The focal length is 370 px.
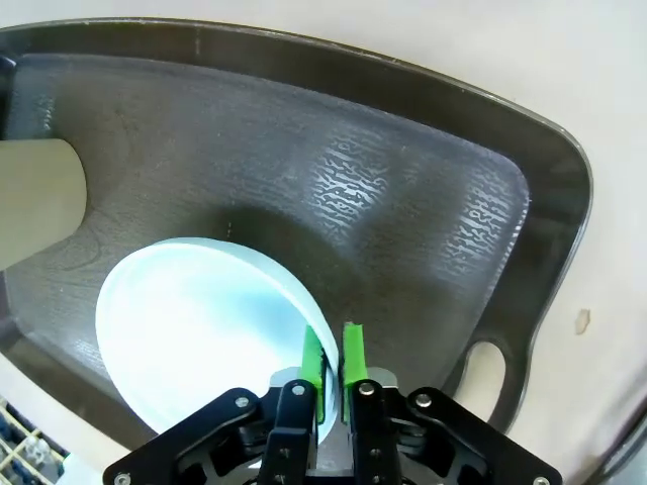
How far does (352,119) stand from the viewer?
6.05 inches

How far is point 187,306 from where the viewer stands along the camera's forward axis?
0.553 ft

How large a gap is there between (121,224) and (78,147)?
59mm

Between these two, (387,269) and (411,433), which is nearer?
(411,433)

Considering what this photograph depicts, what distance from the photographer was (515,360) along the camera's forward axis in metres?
0.15

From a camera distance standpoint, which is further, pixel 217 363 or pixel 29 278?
pixel 29 278

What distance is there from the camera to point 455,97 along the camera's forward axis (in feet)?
0.41

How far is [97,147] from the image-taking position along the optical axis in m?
0.18

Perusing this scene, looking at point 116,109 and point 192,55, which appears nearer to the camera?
point 192,55

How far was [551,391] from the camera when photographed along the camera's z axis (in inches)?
7.05

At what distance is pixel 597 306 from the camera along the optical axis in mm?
160

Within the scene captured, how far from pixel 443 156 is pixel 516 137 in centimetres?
3.3

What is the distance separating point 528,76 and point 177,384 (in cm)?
23.1

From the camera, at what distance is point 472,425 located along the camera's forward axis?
94 millimetres

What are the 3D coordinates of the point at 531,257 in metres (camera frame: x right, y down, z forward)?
(0.091, 0.003, 0.148)

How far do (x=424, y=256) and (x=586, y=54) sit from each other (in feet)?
0.43

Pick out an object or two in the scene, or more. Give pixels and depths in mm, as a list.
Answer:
- light blue bowl [191,322]: 172 mm

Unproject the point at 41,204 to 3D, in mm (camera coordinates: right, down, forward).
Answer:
(-157, -25, 156)
